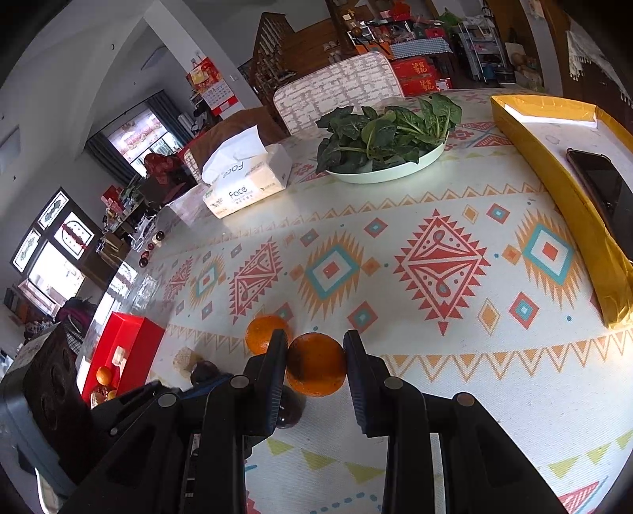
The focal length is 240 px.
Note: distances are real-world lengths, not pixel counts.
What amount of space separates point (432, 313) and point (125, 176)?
628.8 centimetres

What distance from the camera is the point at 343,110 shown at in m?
0.294

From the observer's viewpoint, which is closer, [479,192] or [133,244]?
[479,192]

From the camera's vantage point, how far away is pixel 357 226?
222 millimetres

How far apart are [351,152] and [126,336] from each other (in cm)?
46.8

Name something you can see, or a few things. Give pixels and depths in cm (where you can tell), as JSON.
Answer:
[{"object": "red box", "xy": [122, 348]}, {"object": "yellow tray", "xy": [554, 178]}, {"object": "free orange", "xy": [263, 332], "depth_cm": 16.3}]

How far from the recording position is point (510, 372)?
0.305 feet

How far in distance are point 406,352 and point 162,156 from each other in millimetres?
3945

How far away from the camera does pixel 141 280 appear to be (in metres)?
0.468

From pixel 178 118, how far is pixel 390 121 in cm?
738.9

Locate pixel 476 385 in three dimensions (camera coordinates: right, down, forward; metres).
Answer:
(0.090, 0.062, 0.101)

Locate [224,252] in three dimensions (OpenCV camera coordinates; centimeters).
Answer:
(-12.2, -2.8, 32.0)

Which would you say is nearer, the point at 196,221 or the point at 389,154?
the point at 389,154

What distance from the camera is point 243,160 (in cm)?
33.7

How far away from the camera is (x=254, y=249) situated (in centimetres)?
28.5

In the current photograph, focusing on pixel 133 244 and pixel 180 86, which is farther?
pixel 180 86

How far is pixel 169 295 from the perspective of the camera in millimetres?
338

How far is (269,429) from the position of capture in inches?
2.47
